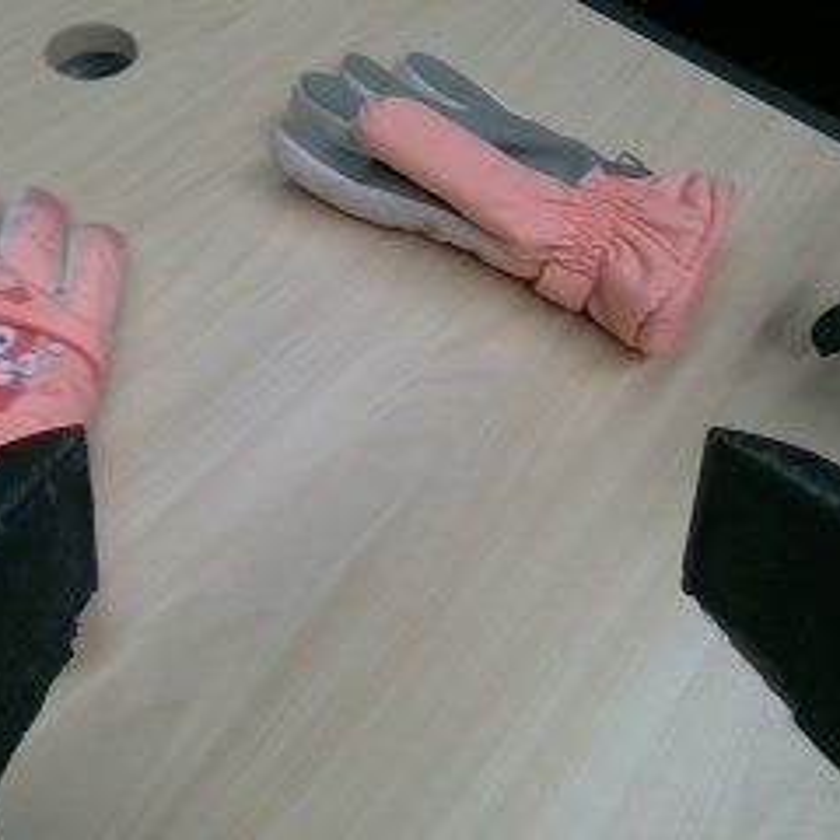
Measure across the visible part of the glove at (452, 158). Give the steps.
Physical size ~ 20.4 cm
Opposite edges: (295, 86), (705, 275)
Size in pixels = sqrt((705 - 295)**2 + (275 - 86)**2) = 451 px
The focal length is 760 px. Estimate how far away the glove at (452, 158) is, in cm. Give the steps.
Depth = focal length * physical size / size in pixels = 760 * 20.4 / 451 = 34.4 cm
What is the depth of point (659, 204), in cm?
32.5
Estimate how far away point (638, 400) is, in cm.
33.1
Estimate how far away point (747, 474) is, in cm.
8.4
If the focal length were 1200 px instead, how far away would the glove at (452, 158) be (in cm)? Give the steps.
Depth = focal length * physical size / size in pixels = 1200 * 20.4 / 451 = 54.3 cm
